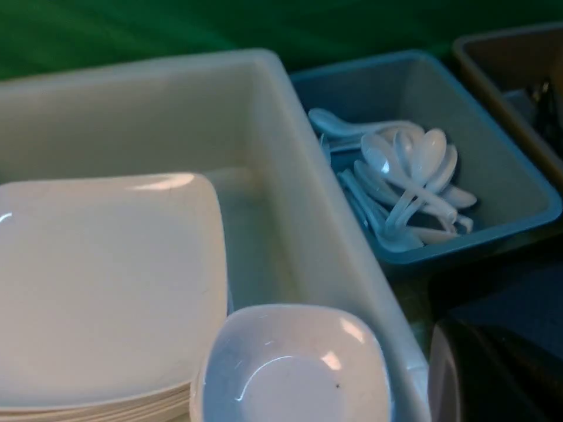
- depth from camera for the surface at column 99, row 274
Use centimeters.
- It's 48.8cm away.
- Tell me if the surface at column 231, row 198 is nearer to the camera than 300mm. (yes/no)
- no
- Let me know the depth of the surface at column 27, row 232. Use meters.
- 0.508m from the camera.
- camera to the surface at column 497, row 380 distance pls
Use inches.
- Estimated at 3.8in.
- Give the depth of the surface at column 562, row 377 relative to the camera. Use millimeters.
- Close to 90mm.
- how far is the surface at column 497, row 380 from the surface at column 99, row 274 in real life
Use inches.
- 17.5in
